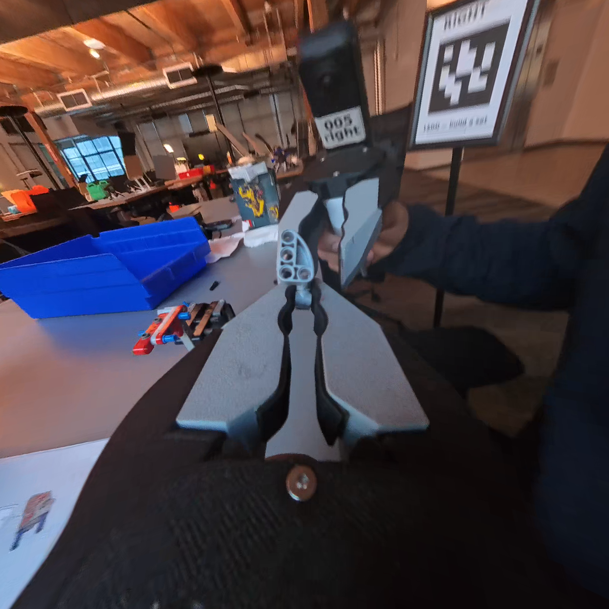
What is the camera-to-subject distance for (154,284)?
0.40 m

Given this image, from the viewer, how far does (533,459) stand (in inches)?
6.31

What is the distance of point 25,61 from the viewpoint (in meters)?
4.57

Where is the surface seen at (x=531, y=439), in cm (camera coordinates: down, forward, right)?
(9.1, 17.1, 15.2)

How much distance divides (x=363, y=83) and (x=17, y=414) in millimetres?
447

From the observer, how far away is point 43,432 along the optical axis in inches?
9.37

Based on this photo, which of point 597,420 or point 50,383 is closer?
point 597,420

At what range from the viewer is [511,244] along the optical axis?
0.28 metres

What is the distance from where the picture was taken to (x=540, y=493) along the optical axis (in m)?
0.15

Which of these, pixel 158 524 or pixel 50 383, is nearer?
pixel 158 524

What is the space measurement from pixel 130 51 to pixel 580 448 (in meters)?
7.59

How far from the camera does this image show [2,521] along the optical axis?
0.17 metres

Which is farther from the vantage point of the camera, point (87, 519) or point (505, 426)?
point (505, 426)

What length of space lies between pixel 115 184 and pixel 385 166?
4009 millimetres

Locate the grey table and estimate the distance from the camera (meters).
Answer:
(66, 372), 0.313 meters

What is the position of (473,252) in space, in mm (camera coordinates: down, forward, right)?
(-59, 285, 189)

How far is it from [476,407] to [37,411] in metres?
1.19

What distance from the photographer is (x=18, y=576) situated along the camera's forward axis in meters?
0.15
